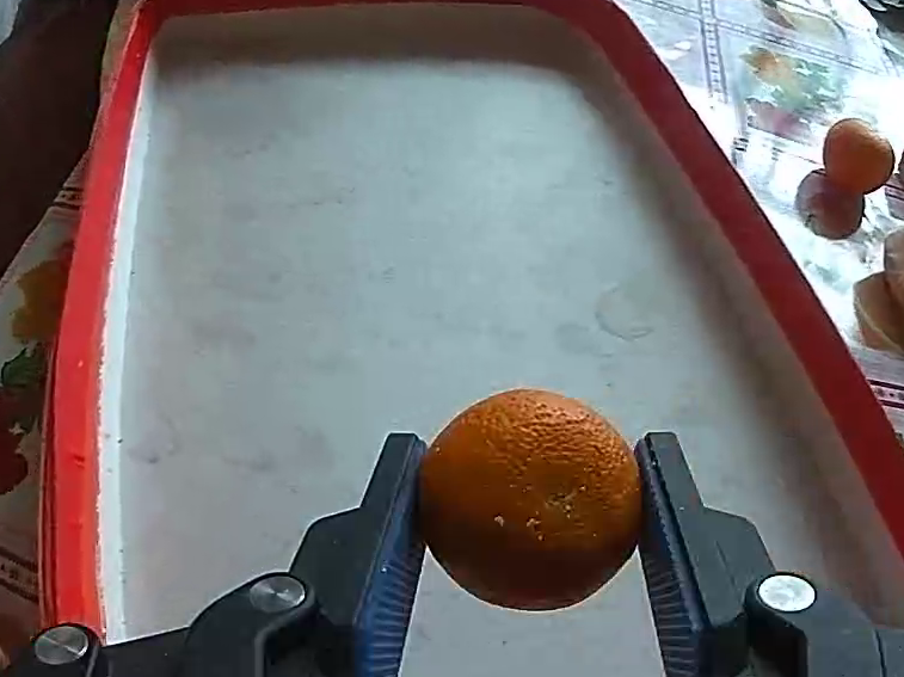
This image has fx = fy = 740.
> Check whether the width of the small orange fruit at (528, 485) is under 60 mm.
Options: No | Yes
Yes
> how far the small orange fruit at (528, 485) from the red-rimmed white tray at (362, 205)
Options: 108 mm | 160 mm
160 mm
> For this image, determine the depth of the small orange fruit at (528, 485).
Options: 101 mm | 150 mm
101 mm
